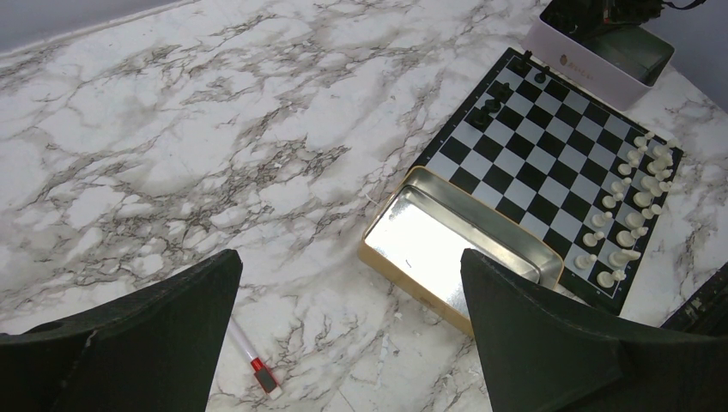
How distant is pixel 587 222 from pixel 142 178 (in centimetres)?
52.5

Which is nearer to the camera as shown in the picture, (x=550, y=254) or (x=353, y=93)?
(x=550, y=254)

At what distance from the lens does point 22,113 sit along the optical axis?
435 mm

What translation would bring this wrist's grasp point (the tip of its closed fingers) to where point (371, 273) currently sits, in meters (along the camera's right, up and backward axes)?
(0.011, -0.050, -0.257)

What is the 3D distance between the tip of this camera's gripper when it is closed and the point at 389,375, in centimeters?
26.3

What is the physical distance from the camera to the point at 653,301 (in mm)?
433

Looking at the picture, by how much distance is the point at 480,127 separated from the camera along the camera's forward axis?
48.3cm

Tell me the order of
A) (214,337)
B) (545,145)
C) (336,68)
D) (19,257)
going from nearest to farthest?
(214,337) < (19,257) < (545,145) < (336,68)

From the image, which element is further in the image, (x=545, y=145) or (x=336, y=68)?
(x=336, y=68)

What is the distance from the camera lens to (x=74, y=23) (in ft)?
1.616

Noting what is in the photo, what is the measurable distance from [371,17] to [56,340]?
0.602m

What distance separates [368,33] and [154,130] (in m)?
0.328

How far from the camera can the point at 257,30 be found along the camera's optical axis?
0.532 metres

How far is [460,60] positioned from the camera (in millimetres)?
554

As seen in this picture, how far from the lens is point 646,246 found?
0.442m

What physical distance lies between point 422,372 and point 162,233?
31.0cm

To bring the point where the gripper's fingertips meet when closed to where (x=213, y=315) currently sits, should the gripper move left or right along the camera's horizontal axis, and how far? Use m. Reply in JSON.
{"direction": "left", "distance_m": 0.043}

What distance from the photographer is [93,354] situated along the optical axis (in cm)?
6.8

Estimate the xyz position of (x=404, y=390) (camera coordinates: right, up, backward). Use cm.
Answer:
(3.6, -17.7, -36.3)

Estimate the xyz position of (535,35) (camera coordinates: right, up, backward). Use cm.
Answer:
(25.2, 26.3, -55.4)

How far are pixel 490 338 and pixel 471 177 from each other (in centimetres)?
35.9

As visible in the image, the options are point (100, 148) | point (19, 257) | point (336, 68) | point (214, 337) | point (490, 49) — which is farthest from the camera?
point (490, 49)

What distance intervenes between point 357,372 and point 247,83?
0.382 m

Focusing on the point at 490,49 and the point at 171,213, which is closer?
the point at 171,213

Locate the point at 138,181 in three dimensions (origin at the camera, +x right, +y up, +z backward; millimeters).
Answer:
(-259, 33, -418)

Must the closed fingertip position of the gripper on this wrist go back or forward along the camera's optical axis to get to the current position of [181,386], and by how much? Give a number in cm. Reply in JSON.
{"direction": "back", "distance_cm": 4.9}

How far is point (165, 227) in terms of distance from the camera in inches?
15.75
